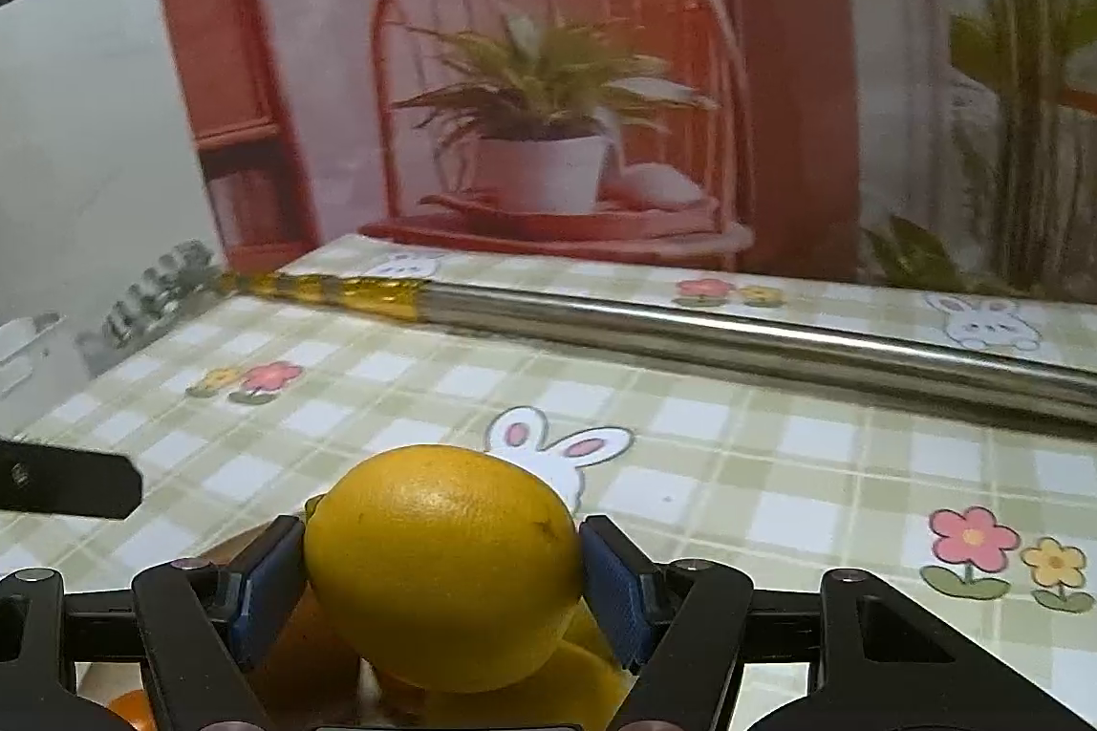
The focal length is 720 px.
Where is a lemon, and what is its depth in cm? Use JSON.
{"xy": [440, 555], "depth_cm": 12.1}
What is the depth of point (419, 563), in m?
0.121
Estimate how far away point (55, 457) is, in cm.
16.7
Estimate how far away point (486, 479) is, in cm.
13.1
